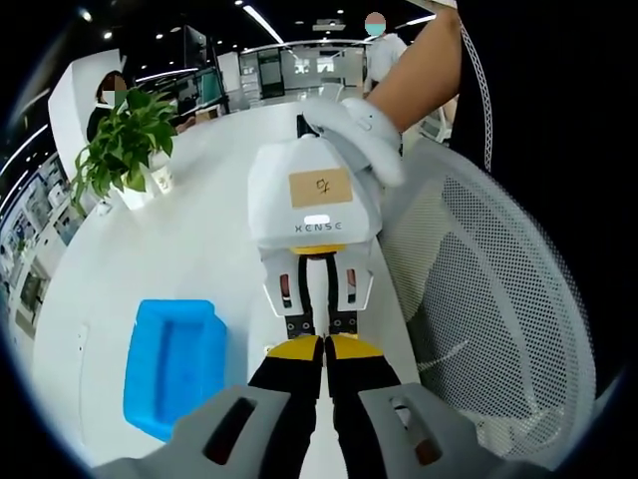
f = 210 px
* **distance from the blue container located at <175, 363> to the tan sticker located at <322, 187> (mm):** 271
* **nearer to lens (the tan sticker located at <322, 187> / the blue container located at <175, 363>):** tan sticker
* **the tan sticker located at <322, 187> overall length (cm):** 2.5
